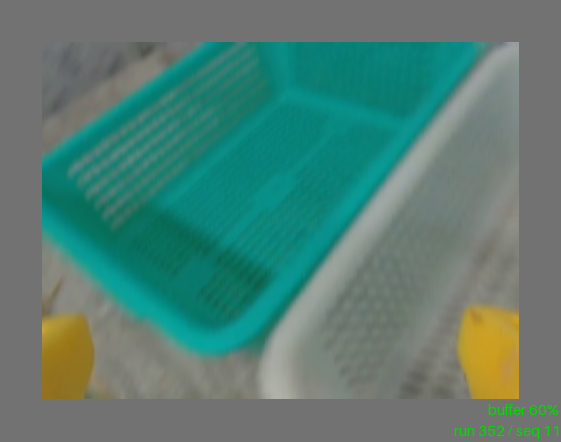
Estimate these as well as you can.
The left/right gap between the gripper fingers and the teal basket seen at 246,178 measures 0.024 m left.
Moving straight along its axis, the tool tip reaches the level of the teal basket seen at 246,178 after 0.334 m.
